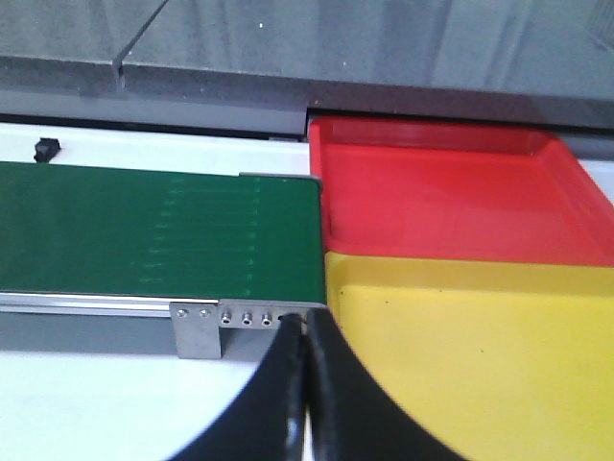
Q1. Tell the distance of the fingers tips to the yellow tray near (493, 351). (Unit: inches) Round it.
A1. 13 in

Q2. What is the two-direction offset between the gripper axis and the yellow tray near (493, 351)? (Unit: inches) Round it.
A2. right: 6 in, down: 7 in

